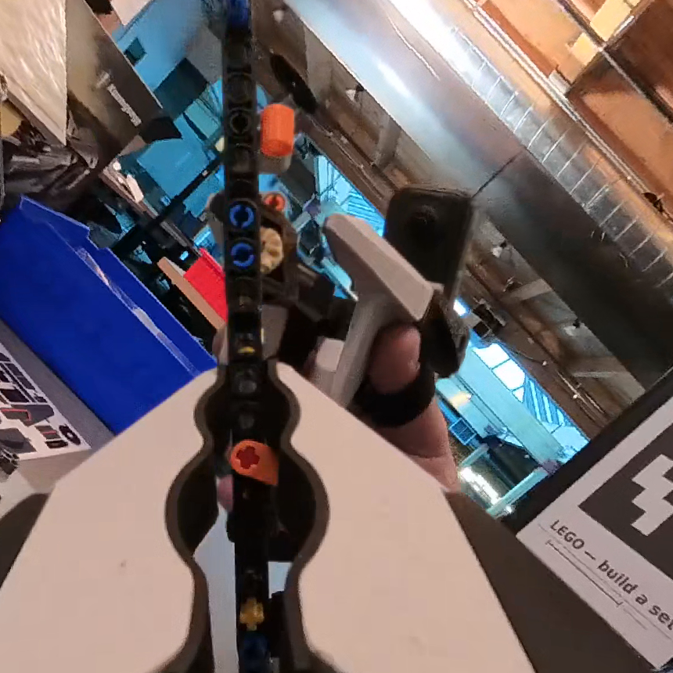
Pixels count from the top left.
the spot at pixel column 626, row 306 vs the spot at pixel column 544, row 634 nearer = The spot at pixel column 544, row 634
the spot at pixel column 620, row 449 distance from viewpoint = 0.72 m
Distance (the spot at pixel column 98, row 355, the spot at pixel column 626, row 306) = 4.35 m
the spot at pixel column 411, row 587 camera range = 0.08 m
